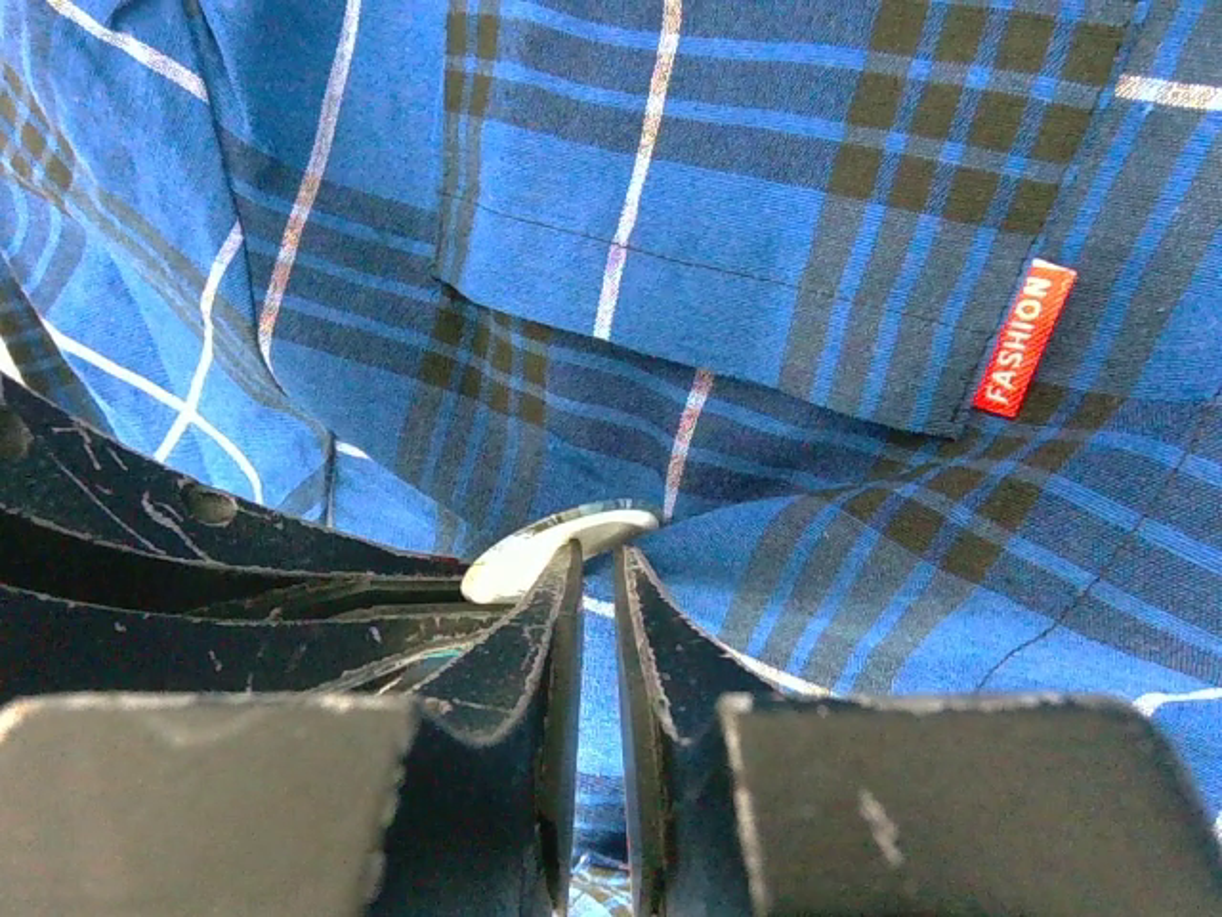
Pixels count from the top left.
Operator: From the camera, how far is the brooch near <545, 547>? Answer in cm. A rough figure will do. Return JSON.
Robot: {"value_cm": 14}
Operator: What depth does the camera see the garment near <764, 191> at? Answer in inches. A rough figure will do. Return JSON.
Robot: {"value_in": 5}
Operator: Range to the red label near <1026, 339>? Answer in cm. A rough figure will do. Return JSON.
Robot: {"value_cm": 12}
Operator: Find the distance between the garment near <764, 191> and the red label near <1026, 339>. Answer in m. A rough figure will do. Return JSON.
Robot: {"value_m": 0.05}
